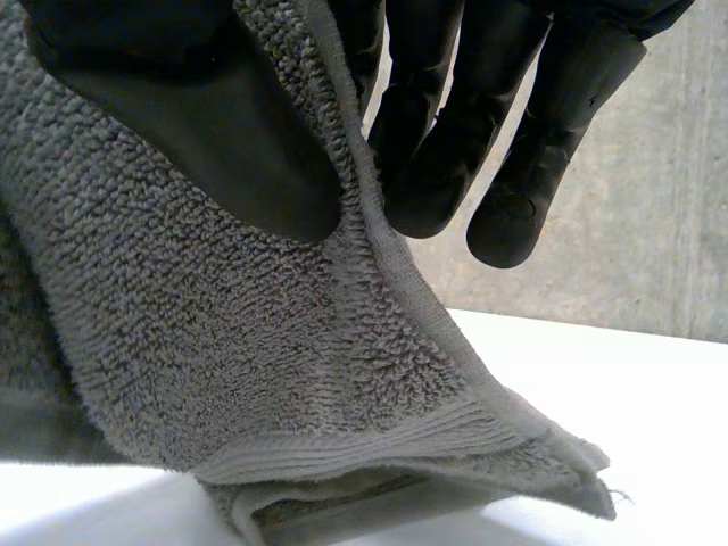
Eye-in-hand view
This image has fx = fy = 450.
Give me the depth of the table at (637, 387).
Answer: 38.7 centimetres
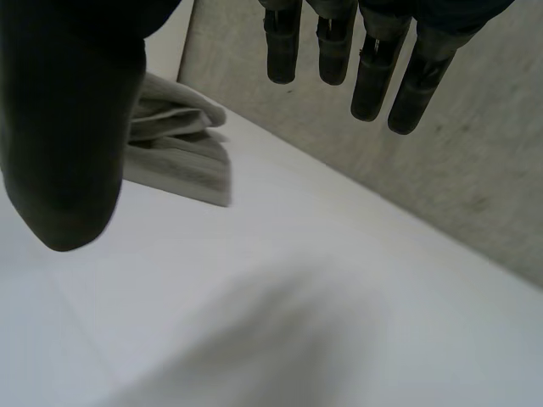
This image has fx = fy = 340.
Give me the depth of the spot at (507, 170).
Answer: 50.5 centimetres
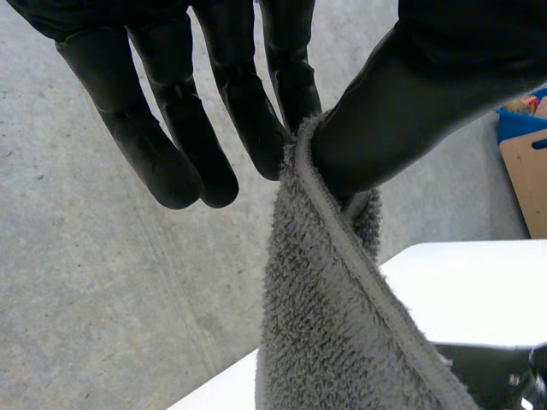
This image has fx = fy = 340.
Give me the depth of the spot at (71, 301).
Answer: 59.1 centimetres
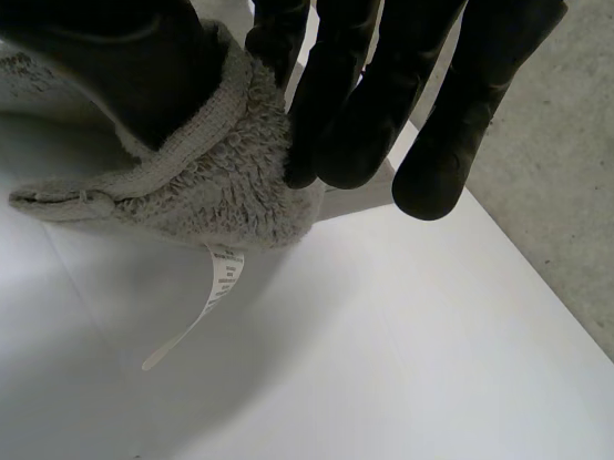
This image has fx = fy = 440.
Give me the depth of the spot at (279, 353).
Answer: 22.4 centimetres
